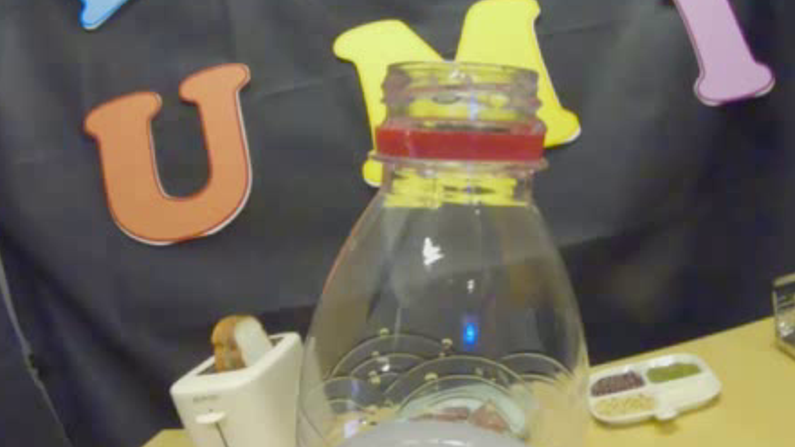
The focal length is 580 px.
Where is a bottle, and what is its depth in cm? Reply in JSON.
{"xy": [446, 341], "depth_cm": 9.6}
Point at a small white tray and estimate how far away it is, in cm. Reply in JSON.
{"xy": [630, 399], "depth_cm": 64.3}
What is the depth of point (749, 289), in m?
0.881
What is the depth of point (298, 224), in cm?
91.6
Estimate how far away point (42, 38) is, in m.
0.912
